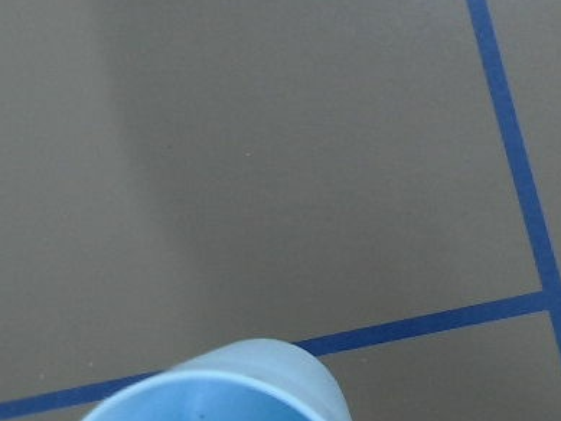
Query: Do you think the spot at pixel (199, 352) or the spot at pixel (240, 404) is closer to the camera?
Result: I'd say the spot at pixel (240, 404).
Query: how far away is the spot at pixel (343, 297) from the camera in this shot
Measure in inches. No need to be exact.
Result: The spot at pixel (343, 297) sits about 14 inches away.
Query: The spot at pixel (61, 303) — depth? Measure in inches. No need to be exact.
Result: Somewhere near 16 inches.
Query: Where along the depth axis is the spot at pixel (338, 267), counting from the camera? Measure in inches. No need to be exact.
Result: I'd estimate 14 inches.
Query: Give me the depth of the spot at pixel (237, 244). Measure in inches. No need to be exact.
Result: It's 15 inches away.
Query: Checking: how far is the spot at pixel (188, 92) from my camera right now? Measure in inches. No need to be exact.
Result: Close to 15 inches.
